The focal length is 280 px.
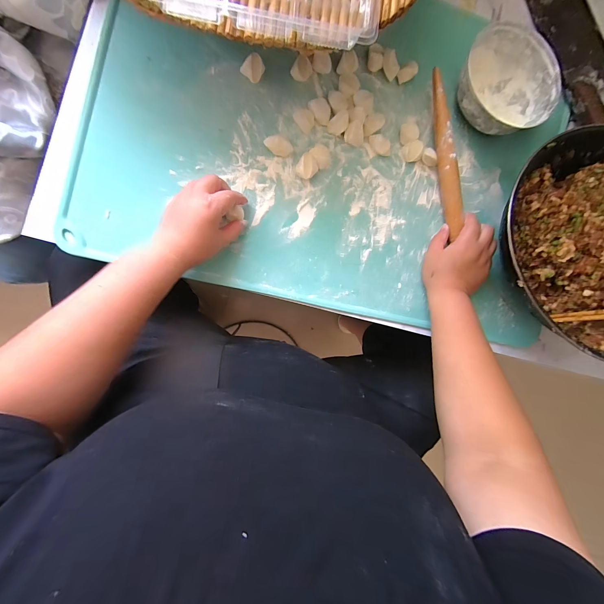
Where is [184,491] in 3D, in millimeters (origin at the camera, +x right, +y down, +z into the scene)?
(-62, 100, 150)

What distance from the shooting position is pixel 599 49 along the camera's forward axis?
47.3cm

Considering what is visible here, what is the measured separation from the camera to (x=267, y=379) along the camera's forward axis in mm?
308

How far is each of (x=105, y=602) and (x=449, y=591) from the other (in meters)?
0.165

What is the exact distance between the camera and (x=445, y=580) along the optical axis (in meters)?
0.154

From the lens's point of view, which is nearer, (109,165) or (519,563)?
(519,563)

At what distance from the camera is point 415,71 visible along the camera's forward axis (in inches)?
16.01

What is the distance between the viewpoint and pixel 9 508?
0.148 m

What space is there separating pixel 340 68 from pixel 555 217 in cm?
36.6

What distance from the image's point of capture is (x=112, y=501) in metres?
0.145

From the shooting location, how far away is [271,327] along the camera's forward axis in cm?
95.9

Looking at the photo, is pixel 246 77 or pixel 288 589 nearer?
pixel 288 589

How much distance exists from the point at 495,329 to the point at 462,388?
187mm

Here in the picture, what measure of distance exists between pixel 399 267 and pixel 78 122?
45.9cm

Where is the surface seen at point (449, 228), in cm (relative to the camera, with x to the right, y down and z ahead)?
(21.5, -10.7, 41.4)

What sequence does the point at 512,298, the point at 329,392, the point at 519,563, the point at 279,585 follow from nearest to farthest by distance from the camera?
1. the point at 279,585
2. the point at 519,563
3. the point at 329,392
4. the point at 512,298

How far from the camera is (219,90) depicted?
1.250 feet

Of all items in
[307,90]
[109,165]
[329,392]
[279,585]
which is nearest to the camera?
[279,585]

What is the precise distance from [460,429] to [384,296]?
189mm

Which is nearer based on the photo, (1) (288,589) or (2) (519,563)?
(1) (288,589)

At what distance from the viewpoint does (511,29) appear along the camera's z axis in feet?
1.312

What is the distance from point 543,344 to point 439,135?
36.1 centimetres

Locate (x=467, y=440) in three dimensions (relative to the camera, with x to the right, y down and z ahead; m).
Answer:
(0.172, 0.144, 0.295)
